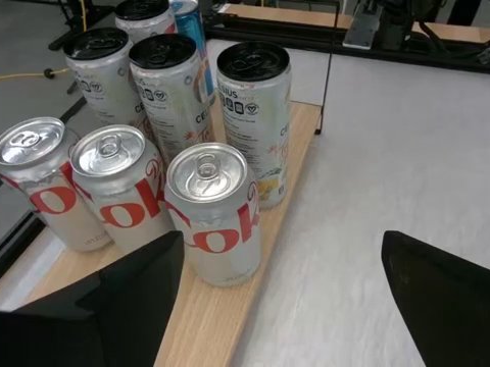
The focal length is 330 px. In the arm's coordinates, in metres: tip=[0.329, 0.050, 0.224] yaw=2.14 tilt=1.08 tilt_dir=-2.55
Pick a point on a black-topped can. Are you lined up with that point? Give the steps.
Black-topped can: at (254, 75)
Going straight down, the gripper lands: below the picture
Error right in the picture: about -0.009 m
Error up in the picture: about 0.155 m
Picture right, in the arm's axes = (cos(yaw), sin(yaw)) = (cos(2.14), sin(2.14)) = (-0.539, 0.842)
Picture up, in the arm's axes = (-sin(yaw), cos(yaw)) = (-0.842, -0.539)
Move = error right * picture right + error up * picture up = -0.009 * (-0.539, 0.842) + 0.155 * (-0.842, -0.539) = (-0.126, -0.091) m
Target = tip + move = (0.329, 0.050) + (-0.126, -0.091) = (0.203, -0.041) m
Distance to move = sqrt((-0.126)^2 + (-0.091)^2) = 0.155 m
Lined up (within 0.02 m)? 0.155 >= 0.02, so no
